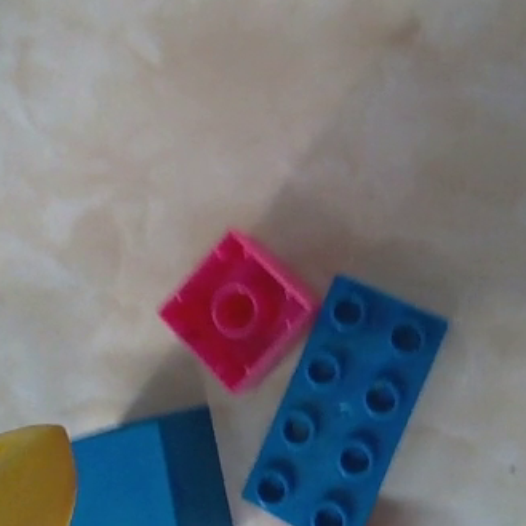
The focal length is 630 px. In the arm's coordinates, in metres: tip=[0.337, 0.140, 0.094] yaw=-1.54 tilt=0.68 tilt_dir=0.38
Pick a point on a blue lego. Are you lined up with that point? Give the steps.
Blue lego: pixel (338, 427)
Spot straight below the gripper: (385, 409)
Gap right in the picture ≈ -0.012 m
Gap up in the picture ≈ -0.006 m
Picture right, in the arm's axes = (cos(yaw), sin(yaw)) = (cos(-1.54), sin(-1.54)) = (0.031, -1.000)
Picture up, in the arm's axes = (-sin(yaw), cos(yaw)) = (1.000, 0.031)
Move = gap right * picture right + gap up * picture up = -0.012 * (0.031, -1.000) + (-0.006) * (1.000, 0.031) = (-0.006, 0.012) m
Target = tip + move = (0.337, 0.140) + (-0.006, 0.012) = (0.331, 0.152) m
Length of the move = sqrt((-0.006)^2 + 0.012^2) = 0.013 m
Lined up (within 0.02 m)? 0.013 < 0.02, so yes
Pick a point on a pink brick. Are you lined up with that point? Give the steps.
Pink brick: pixel (242, 309)
Spot straight below the gripper: (385, 409)
Gap right in the picture ≈ -0.038 m
Gap up in the picture ≈ 0.024 m
Picture right, in the arm's axes = (cos(yaw), sin(yaw)) = (cos(-1.54), sin(-1.54)) = (0.031, -1.000)
Picture up, in the arm's axes = (-sin(yaw), cos(yaw)) = (1.000, 0.031)
Move = gap right * picture right + gap up * picture up = -0.038 * (0.031, -1.000) + 0.024 * (1.000, 0.031) = (0.023, 0.039) m
Target = tip + move = (0.337, 0.140) + (0.023, 0.039) = (0.360, 0.179) m
Length of the move = sqrt(0.023^2 + 0.039^2) = 0.045 m
Lined up (within 0.02 m)? 0.045 >= 0.02, so no
